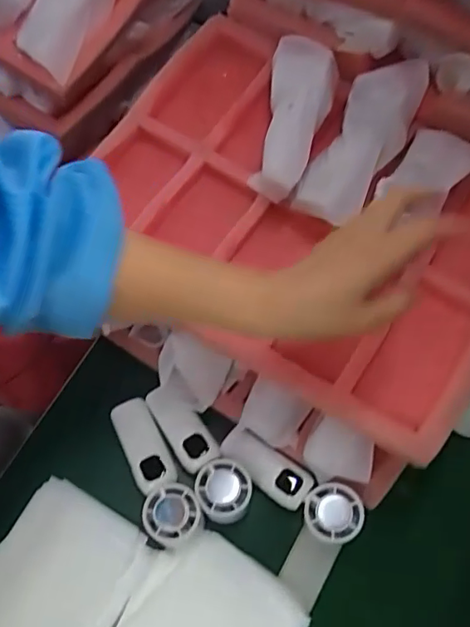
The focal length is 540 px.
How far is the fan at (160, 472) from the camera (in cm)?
53.7
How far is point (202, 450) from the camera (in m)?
0.519
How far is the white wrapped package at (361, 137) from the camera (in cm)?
53.2
